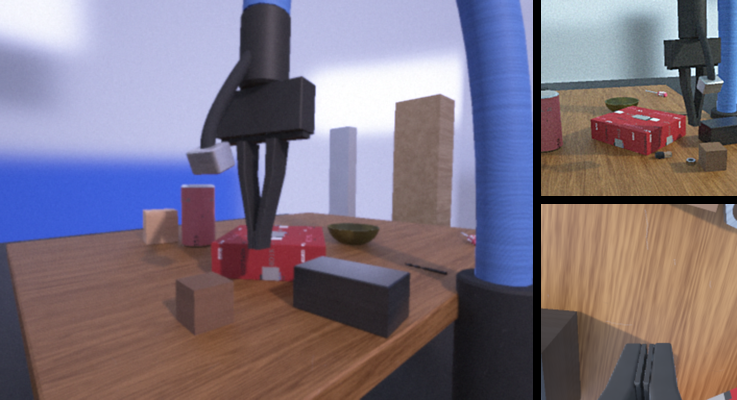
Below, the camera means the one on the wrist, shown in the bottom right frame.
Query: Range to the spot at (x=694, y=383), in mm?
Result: Roughly 163 mm.
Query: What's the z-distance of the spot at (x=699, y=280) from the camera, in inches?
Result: Looks like 5.6 in.
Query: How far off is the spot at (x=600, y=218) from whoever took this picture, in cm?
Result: I'd estimate 13.7 cm.
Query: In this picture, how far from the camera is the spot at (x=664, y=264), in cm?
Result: It's 14.1 cm away.
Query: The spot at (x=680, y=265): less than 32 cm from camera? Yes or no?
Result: Yes.
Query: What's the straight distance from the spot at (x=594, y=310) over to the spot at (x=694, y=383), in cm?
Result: Looks like 7.0 cm.
